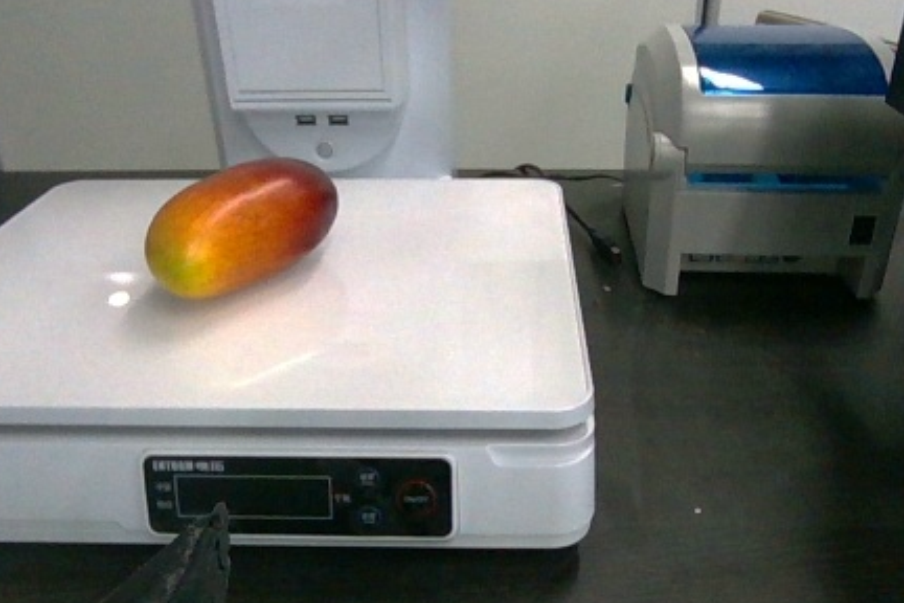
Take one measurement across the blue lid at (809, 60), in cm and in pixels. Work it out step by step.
True size ≈ 12.0 cm
Edge pixels: (697, 60), (877, 60)
Size in the image = 877 - 697 = 180 px
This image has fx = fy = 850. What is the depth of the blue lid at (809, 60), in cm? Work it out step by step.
Depth = focal length × true size / size in the image = 850 × 12.0 / 180 = 56.7 cm
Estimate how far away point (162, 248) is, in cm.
39.9
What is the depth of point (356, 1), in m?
0.57
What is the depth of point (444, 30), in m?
0.62
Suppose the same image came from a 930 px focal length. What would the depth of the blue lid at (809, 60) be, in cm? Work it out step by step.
Depth = focal length × true size / size in the image = 930 × 12.0 / 180 = 62.0 cm
